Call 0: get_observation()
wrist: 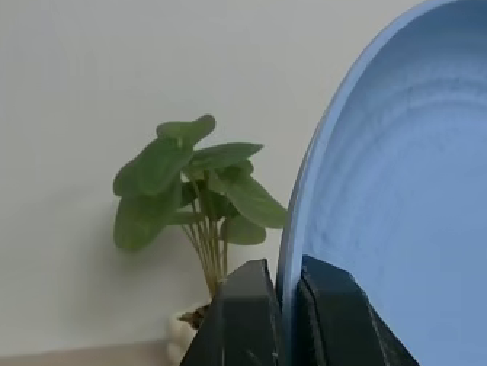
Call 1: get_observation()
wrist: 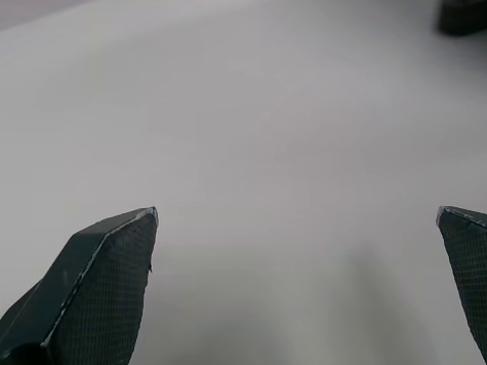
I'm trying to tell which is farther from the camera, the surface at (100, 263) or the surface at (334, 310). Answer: the surface at (334, 310)
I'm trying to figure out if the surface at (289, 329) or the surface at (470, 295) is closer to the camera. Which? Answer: the surface at (470, 295)
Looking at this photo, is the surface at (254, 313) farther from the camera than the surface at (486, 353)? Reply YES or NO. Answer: YES
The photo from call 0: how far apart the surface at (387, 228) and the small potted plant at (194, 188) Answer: 400 mm
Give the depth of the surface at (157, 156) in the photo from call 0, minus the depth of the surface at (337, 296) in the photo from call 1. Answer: 362 mm
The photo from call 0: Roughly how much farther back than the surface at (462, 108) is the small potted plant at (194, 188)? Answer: 366 mm
